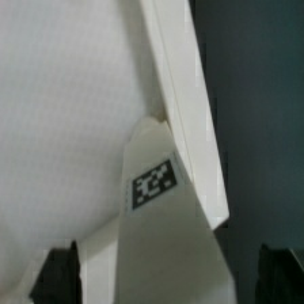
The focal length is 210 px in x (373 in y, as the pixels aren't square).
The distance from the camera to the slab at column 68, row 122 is 6.6 in.
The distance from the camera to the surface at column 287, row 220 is 8.1 in.
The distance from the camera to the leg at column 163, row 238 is 2.7 in.
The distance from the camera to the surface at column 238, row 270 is 8.2 in.
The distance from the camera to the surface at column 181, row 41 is 5.7 in.
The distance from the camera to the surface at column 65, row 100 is 6.5 in.
